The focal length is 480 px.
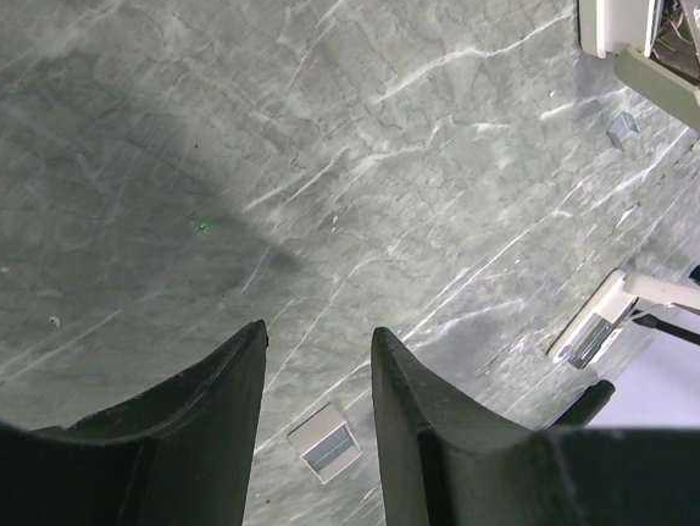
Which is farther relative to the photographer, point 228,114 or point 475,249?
point 475,249

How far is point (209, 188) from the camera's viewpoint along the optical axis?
0.458ft

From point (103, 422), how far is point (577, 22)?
0.726 ft

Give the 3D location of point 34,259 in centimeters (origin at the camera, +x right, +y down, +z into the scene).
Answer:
(-8.1, -0.1, 12.0)

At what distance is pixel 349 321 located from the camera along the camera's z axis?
224mm

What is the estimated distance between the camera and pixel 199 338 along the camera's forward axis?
17.2 centimetres

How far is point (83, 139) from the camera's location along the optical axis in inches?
4.39

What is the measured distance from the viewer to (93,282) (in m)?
0.133

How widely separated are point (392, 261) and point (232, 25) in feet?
0.409

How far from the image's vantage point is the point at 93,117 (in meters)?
0.110

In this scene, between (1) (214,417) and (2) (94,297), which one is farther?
(2) (94,297)

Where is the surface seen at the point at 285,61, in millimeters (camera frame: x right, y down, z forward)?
(-18, -55, 132)

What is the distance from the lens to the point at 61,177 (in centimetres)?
11.3

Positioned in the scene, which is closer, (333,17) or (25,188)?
(25,188)

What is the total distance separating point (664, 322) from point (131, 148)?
652 mm

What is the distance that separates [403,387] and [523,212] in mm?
202

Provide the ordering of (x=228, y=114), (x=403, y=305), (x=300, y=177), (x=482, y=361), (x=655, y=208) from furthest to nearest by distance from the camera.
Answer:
1. (x=655, y=208)
2. (x=482, y=361)
3. (x=403, y=305)
4. (x=300, y=177)
5. (x=228, y=114)

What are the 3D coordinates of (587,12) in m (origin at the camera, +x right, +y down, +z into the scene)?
(0.093, -0.098, 0.191)

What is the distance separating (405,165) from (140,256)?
102 mm

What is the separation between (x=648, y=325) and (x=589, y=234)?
327 millimetres

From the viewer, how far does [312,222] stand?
0.173 meters

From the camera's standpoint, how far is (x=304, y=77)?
138 millimetres

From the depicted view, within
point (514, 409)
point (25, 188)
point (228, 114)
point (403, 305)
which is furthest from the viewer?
point (514, 409)
